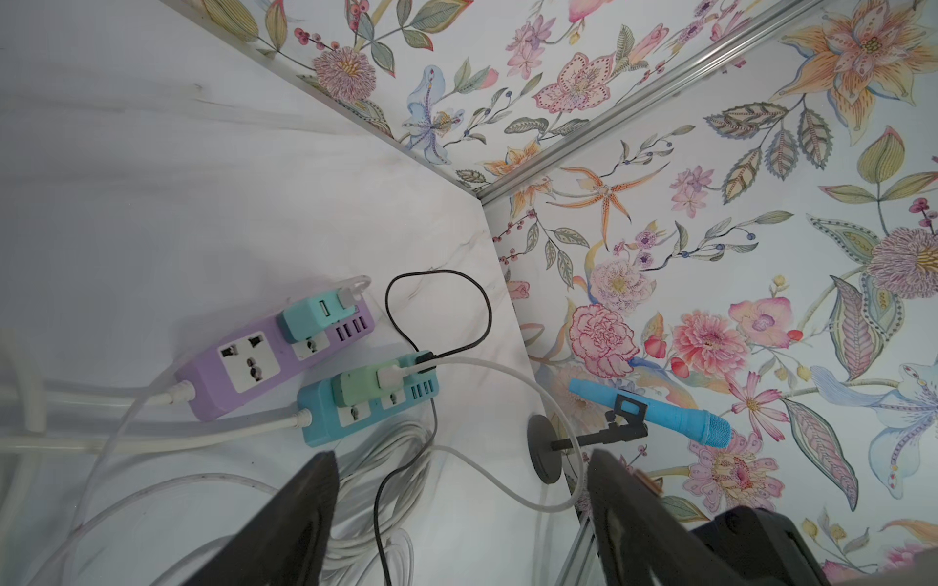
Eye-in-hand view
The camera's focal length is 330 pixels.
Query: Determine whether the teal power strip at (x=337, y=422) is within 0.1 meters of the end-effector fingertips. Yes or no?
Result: No
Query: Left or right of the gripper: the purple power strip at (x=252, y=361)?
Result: Left
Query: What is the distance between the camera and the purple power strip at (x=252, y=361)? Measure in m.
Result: 0.239 meters
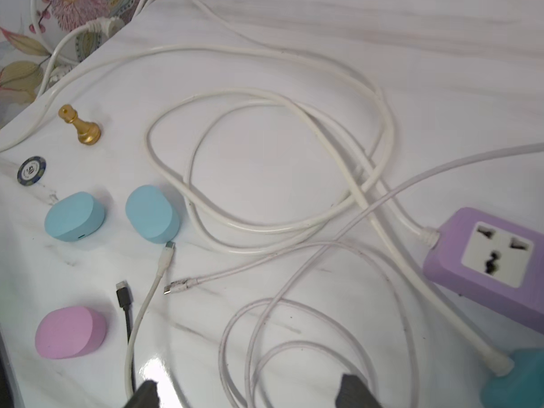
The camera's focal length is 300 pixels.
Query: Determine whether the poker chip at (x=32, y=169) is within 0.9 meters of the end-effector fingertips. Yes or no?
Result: Yes
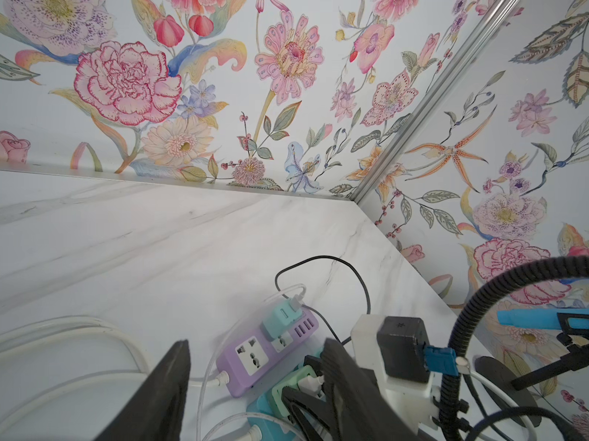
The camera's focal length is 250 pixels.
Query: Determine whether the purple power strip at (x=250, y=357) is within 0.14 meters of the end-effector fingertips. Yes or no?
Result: No
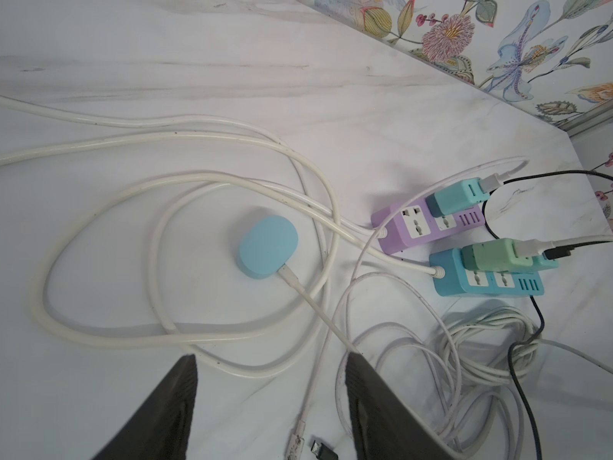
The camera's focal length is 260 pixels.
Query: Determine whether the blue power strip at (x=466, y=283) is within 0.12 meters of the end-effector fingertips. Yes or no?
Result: No
